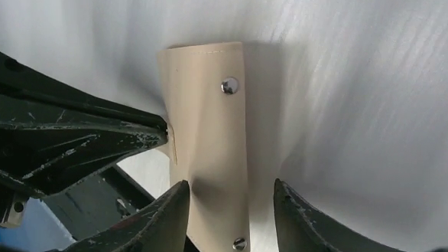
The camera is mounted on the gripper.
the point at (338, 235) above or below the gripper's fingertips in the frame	Below.
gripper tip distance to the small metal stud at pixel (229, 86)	52 mm.
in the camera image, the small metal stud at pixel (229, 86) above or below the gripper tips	Above.
